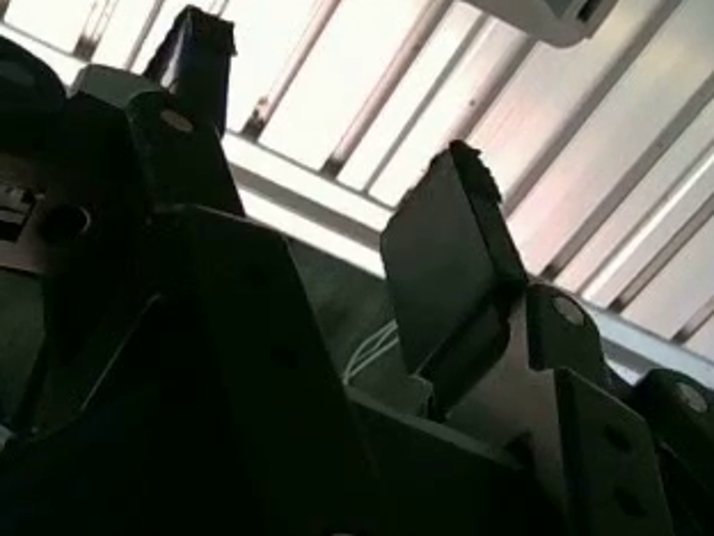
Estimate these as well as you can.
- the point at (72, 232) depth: 106 mm
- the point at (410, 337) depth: 141 mm
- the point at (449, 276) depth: 140 mm
